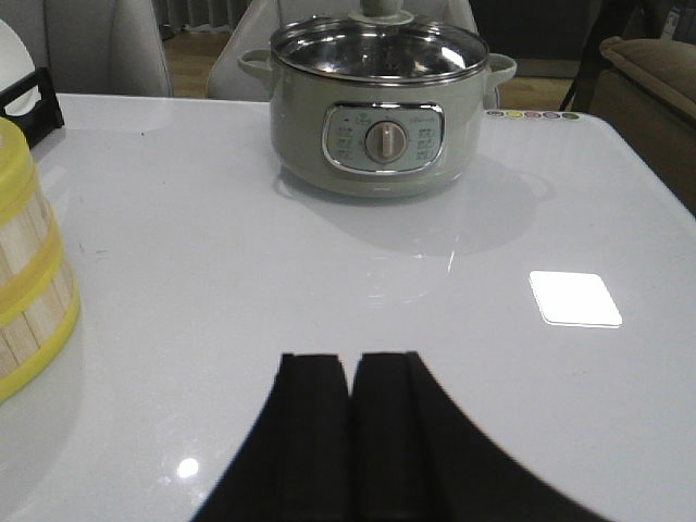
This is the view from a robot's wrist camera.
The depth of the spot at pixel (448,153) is 57 cm.
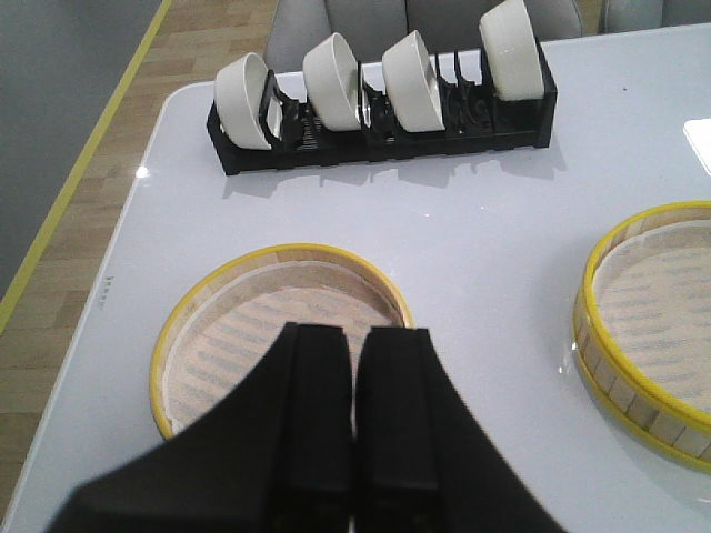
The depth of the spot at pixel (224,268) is 51 cm.
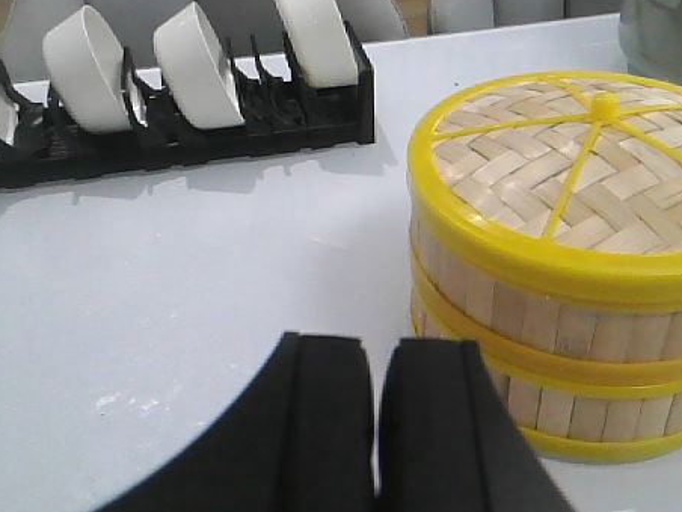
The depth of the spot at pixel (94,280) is 57 cm.
